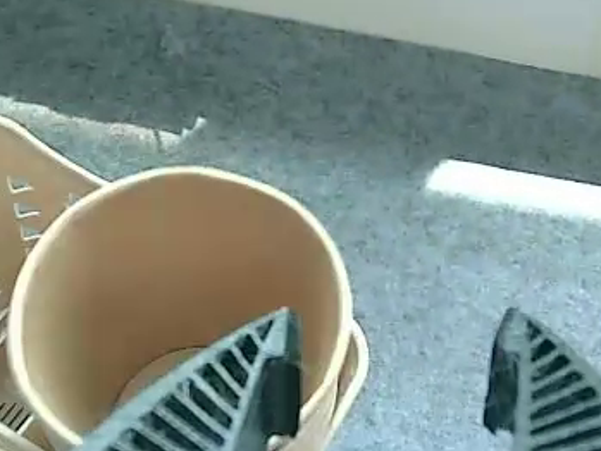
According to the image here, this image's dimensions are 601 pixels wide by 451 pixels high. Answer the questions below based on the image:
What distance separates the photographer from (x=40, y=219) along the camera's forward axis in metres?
0.279

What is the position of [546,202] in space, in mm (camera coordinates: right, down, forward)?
(149, -14, 460)

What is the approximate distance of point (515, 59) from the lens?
0.521m

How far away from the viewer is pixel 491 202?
45.4 centimetres

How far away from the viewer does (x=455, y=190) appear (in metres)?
0.455

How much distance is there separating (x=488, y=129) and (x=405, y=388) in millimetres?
186

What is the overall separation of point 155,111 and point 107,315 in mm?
249

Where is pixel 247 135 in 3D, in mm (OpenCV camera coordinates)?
(-31, -53, 454)

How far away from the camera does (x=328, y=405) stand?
0.623 ft

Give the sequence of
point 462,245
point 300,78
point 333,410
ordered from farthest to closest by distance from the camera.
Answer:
point 300,78
point 462,245
point 333,410

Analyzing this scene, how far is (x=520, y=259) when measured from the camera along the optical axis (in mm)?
435

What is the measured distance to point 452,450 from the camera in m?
0.370

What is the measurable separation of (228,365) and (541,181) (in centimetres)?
38.5

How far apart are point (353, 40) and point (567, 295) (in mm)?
214

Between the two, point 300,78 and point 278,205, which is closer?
point 278,205

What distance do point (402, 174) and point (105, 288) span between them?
26.7cm

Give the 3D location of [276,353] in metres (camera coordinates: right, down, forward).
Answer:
(-0.004, 0.020, 0.124)

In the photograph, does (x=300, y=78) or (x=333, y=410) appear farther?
(x=300, y=78)

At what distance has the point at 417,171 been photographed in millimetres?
458

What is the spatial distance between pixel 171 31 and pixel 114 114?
7.5 centimetres

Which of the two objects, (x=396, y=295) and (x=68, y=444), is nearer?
(x=68, y=444)

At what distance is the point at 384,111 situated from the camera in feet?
1.577

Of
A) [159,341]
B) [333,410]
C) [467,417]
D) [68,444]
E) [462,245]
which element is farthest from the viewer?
[462,245]
